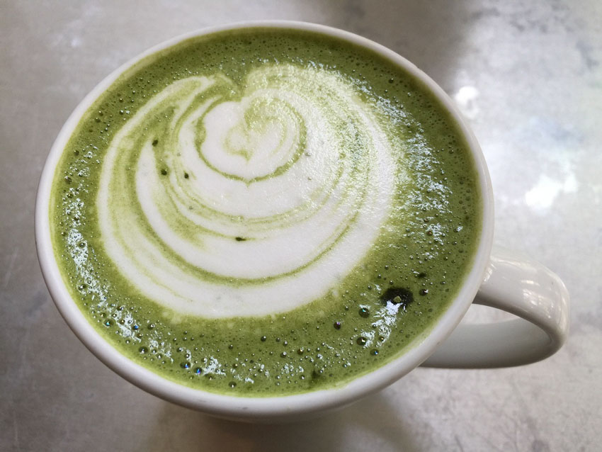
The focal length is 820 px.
(1) depth from camera for the matcha latte near (265,212)
(in cm)
Solution: 19.7
(2) depth from camera for the white ceramic mug near (426,348)
(in cm)
Solution: 17.4
(3) depth from camera for the mug rim near (260,403)
(in cm)
Solution: 17.0
(4) depth from camera for the point at (483,182)
(in cm)
Solution: 19.5
(5) depth from camera for the point at (20,240)
(in cm)
Solution: 26.7
